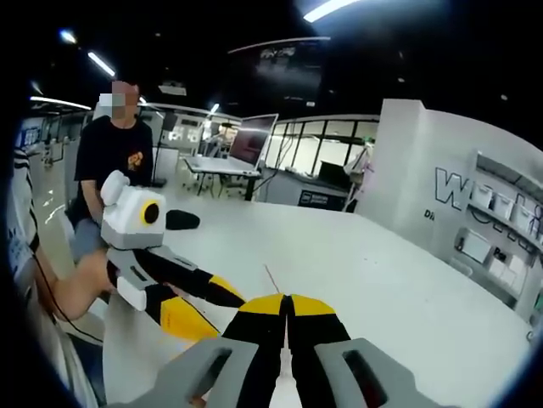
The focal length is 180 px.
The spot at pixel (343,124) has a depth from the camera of 3.5 m.
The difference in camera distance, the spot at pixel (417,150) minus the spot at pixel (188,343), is 1.8 m.
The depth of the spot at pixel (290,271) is 0.4 m.
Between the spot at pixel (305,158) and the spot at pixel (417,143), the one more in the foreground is the spot at pixel (417,143).
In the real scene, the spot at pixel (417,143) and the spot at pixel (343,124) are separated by 1.9 m, point to point.
